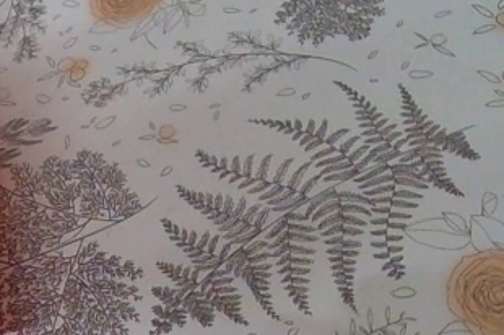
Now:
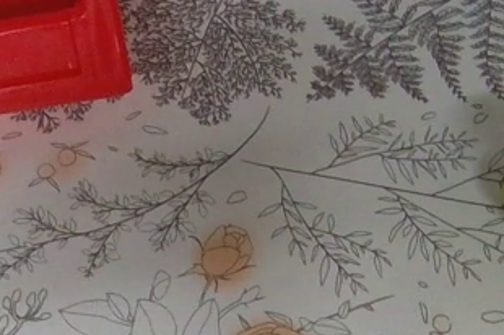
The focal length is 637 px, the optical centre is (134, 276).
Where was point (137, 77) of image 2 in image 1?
[12, 334]
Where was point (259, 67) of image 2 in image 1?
[109, 313]
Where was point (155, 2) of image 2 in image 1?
[23, 268]
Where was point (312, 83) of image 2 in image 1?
[153, 321]
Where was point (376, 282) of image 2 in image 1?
out of view
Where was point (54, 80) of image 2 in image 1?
out of view
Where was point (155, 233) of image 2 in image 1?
out of view
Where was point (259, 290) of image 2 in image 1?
out of view
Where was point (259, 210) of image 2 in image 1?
out of view
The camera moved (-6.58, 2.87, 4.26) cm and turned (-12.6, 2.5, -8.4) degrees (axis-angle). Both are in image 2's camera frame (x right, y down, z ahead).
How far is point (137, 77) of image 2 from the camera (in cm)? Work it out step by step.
Same point in image 1: (12, 334)
Lens distortion: small
Corrected for the turn = (12, 334) rotated by (12.6, -2.5, 8.4) degrees = (-15, 173)
Parallax in x = -15 - 137 = -152 px
Pixels from centre = -15 - 134 = -149 px
Depth = (focal length * move right - pixels from centre * move ahead) / parallax = (637 * (-6.58) - (-149) * 4.26) / (-152) = (-4191.46 - (-634.74)) / (-152) = -3556.72 / (-152) = 23.4 cm
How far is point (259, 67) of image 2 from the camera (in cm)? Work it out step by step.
Same point in image 1: (109, 313)
Lens distortion: small
Corrected for the turn = (109, 313) rotated by (12.6, -2.5, 8.4) degrees = (86, 166)
Parallax in x = 86 - 259 = -173 px
Pixels from centre = 86 - 134 = -48 px
Depth = (focal length * move right - pixels from centre * move ahead) / parallax = (637 * (-6.58) - (-48) * 4.26) / (-173) = (-4191.46 - (-204.48)) / (-173) = -3986.98 / (-173) = 23.0 cm
